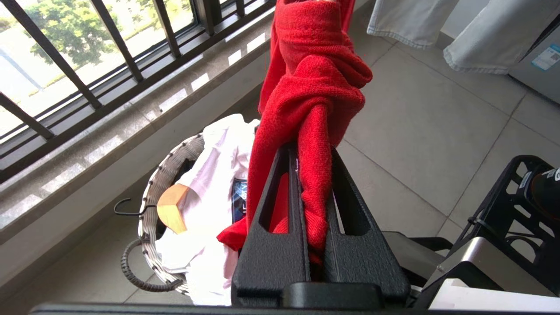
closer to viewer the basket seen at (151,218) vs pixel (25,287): basket seen at (151,218)
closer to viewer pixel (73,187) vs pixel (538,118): pixel (73,187)
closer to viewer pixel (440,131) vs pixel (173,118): pixel (173,118)
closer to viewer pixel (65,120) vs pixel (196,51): pixel (65,120)
